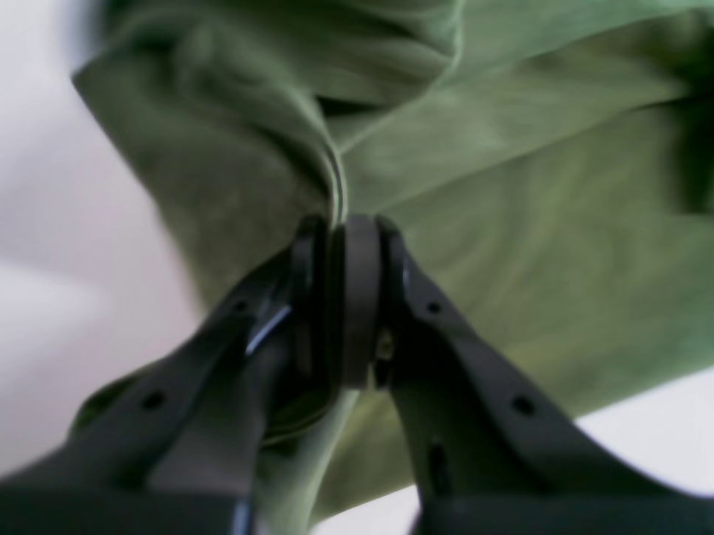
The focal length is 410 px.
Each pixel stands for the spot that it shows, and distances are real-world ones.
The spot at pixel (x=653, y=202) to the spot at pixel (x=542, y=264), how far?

6.2 cm

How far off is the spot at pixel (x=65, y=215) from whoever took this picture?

19.2 cm

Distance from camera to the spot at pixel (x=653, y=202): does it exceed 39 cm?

no

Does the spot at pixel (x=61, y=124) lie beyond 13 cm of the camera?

yes

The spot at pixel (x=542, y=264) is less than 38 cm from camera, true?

yes

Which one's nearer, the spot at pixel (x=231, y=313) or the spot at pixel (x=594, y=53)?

the spot at pixel (x=231, y=313)

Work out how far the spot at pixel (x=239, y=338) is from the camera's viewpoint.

7.6 cm

